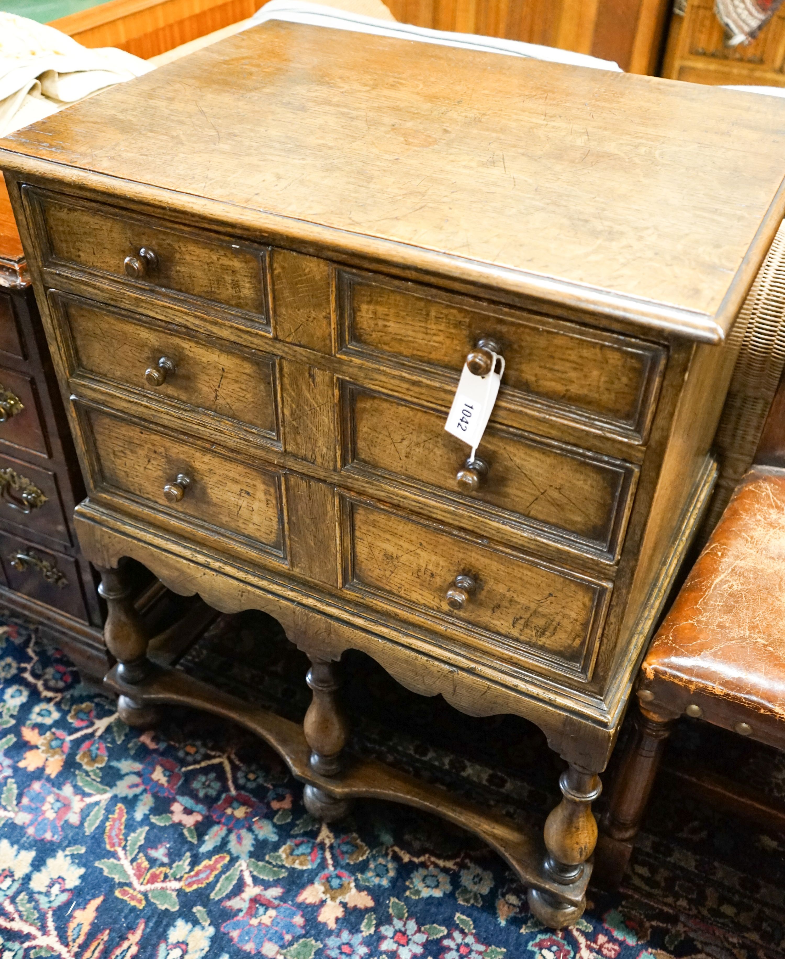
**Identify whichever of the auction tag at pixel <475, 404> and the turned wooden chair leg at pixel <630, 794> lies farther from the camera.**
The turned wooden chair leg is further away.

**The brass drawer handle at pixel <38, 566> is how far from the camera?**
Approximately 168.2 centimetres.

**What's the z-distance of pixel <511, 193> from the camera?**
Roughly 117.4 centimetres.

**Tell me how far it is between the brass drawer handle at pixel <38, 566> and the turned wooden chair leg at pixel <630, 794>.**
~76.5 centimetres

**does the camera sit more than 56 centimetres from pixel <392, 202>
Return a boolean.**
true

